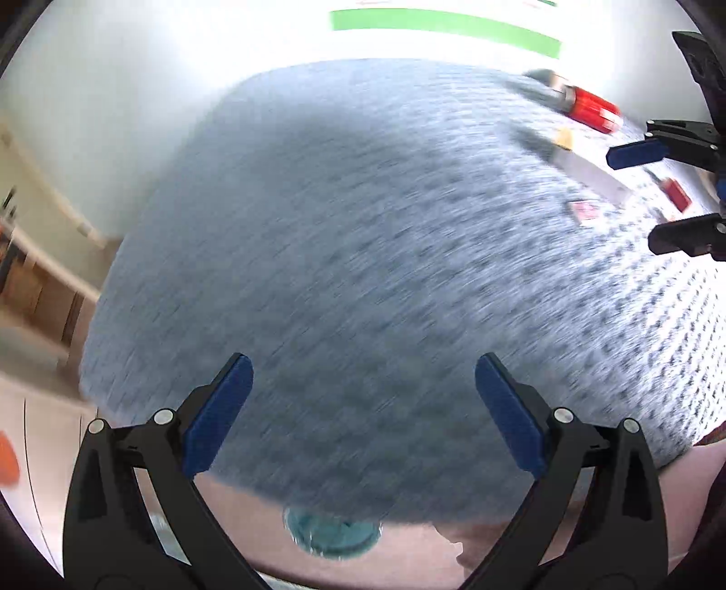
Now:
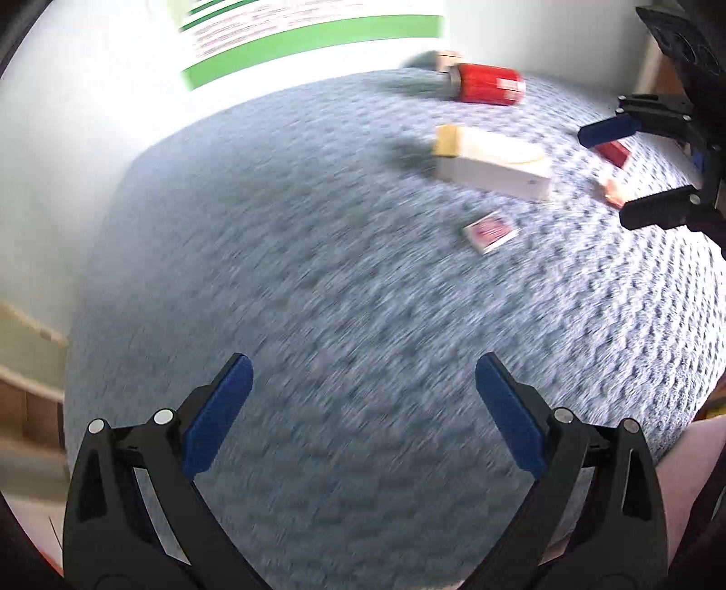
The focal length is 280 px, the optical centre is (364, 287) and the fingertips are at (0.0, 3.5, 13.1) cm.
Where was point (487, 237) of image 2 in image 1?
[585, 214]
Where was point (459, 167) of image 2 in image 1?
[571, 160]
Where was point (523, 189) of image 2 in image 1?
[612, 193]
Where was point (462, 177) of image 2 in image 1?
[571, 169]
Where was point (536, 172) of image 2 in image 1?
[624, 182]
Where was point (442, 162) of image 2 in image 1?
[559, 151]
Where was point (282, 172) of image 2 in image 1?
[423, 117]
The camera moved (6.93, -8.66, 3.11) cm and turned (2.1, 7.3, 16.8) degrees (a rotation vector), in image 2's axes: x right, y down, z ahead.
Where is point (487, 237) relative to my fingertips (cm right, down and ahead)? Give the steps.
Match in image 1: (585, 214)
Lens distortion: too large to triangulate
Depth by eye ≈ 22.5 cm
Right of the camera ≈ 10.8 cm
Down from the camera ≈ -4.3 cm
From the fingertips = (right, down, depth) - fingertips = (10.8, -4.3, 22.5) - (0.0, 3.5, 13.1) = (10.8, -7.8, 9.4) cm
Would closing now pinch that exact spot? no
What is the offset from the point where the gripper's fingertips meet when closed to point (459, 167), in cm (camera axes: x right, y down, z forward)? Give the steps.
Match in image 1: (571, 160)
Lens distortion: too large to triangulate
Depth by eye ≈ 23.8 cm
Right of the camera ≈ 9.1 cm
Down from the camera ≈ -11.4 cm
From the fingertips = (right, down, depth) - fingertips = (9.1, -11.4, 23.8) - (0.0, 3.5, 13.1) = (9.1, -14.9, 10.7) cm
Would closing now pinch that exact spot? no
